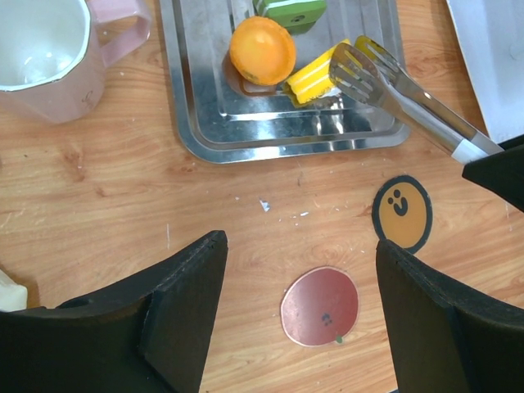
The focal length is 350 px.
Prompt: Hey, is the pink-handled mug off to the left of your fingertips?
A: No B: Yes
Response: B

Prompt: quick one: does the red coaster at (321,298) move right or left to get to the pink-handled mug?
A: left B: right
Response: A

Prompt: With the red coaster at (321,298) as the fixed target, is the pink-handled mug moved down or up in the image?
A: up B: down
Response: B

